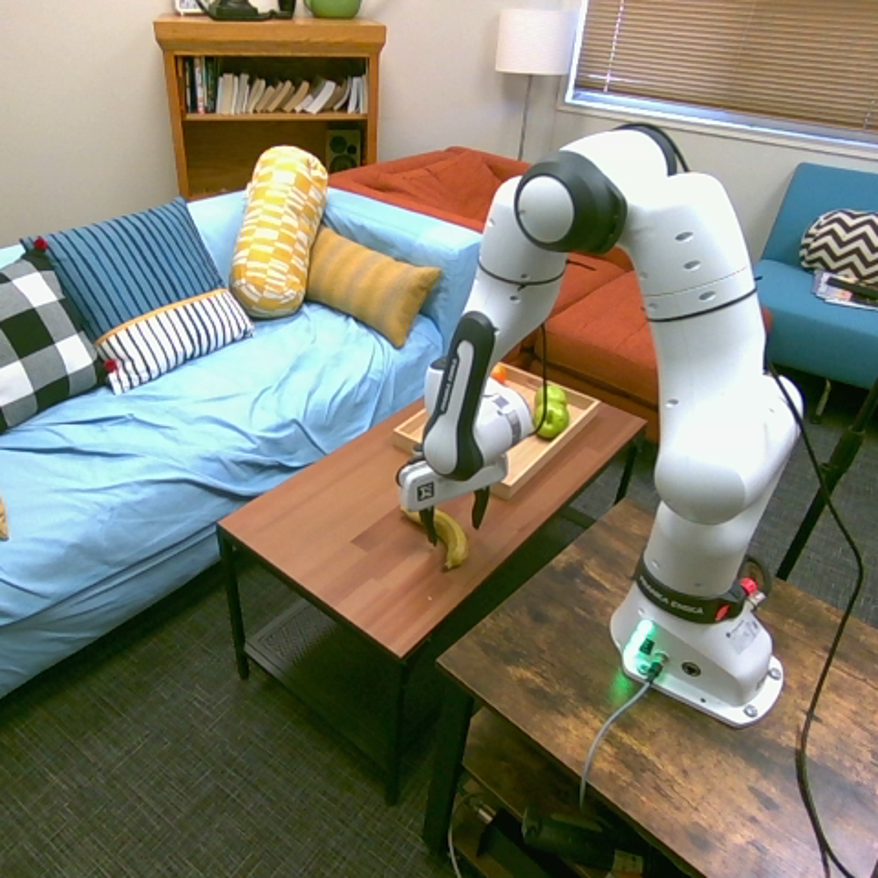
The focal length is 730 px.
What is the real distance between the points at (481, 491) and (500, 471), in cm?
4.9
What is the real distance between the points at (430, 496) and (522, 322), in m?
0.38
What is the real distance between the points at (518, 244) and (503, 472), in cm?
48.1
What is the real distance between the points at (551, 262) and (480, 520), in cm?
54.3
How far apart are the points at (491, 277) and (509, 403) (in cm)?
21.8
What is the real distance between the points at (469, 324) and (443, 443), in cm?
17.7
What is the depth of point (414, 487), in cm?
119.1
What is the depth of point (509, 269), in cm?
90.4
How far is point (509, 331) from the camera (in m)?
0.94
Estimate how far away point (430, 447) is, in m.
1.05
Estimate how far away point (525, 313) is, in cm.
93.0
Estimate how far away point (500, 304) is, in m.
0.93
